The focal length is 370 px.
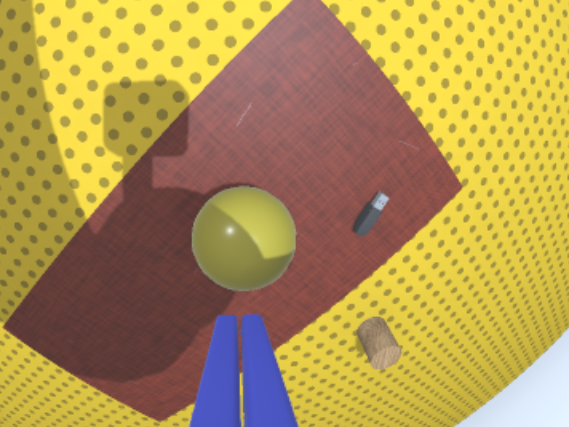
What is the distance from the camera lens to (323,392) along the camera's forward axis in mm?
396

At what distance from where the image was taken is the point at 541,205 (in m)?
0.343

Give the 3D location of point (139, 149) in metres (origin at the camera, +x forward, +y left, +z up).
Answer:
(0.242, 0.100, 0.044)

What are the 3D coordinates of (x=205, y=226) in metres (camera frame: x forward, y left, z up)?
(0.220, 0.047, -0.008)

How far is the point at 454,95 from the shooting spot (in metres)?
0.270

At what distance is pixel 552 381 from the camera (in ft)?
1.482

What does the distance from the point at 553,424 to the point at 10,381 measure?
2.446ft

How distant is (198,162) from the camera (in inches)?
9.97

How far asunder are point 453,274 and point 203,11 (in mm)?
326

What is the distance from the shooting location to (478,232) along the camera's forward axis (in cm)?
33.6

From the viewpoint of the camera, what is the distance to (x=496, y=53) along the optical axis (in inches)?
10.29

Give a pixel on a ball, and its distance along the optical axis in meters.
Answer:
[243, 239], 0.212 meters

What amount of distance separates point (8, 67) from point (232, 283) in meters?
0.218

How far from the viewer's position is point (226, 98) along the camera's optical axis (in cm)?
23.8

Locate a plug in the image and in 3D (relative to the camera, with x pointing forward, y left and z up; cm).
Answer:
(370, 215), at (28.3, -6.6, -0.2)

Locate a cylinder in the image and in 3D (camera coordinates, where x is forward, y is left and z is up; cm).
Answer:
[379, 343], at (32.3, -9.0, -11.8)
